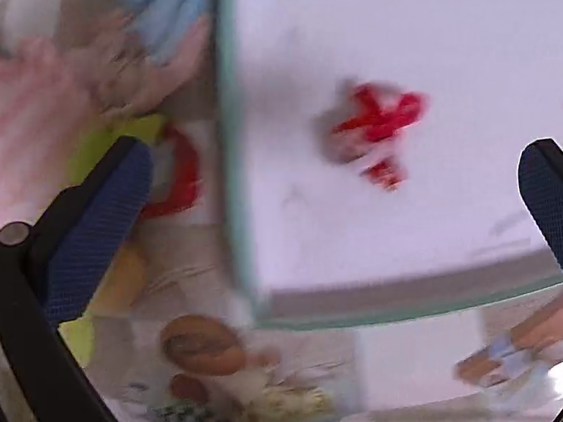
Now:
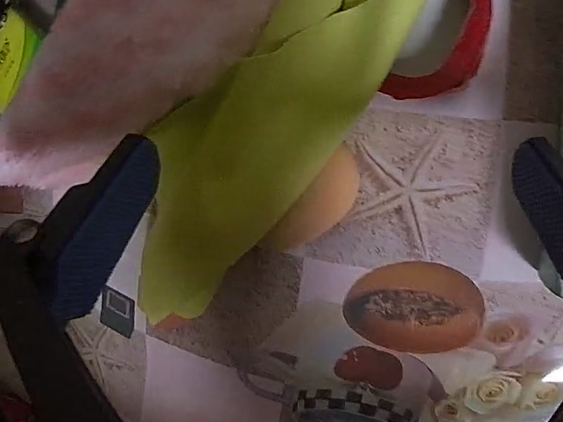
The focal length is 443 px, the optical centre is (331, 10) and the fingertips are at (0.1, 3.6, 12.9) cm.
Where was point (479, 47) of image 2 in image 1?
[195, 180]
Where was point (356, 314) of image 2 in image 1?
[169, 353]
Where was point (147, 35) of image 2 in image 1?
[0, 204]
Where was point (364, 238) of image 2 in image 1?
[158, 303]
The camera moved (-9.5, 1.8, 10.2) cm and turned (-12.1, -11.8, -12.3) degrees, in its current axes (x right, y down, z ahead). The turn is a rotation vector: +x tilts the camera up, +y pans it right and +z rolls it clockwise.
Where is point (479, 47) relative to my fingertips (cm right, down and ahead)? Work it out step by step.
Same point in image 1: (195, 180)
Lens distortion: too large to triangulate
Depth by eye ≈ 14.6 cm
Right of the camera ≈ 5.1 cm
Down from the camera ≈ 1.3 cm
From the fingertips = (right, down, depth) − fingertips = (5.1, 1.3, 14.6) − (0.1, 3.6, 12.9) = (5.0, -2.3, 1.7) cm
Between the fingers? no
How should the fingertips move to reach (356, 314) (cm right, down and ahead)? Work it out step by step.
Same point in image 1: (169, 353)
Lens distortion: too large to triangulate
Depth by eye ≈ 13.8 cm
Right of the camera ≈ 1.0 cm
Down from the camera ≈ 11.5 cm
From the fingertips = (right, down, depth) − fingertips = (1.0, 11.5, 13.8) − (0.1, 3.6, 12.9) = (0.9, 7.9, 0.9) cm
Between the fingers? no
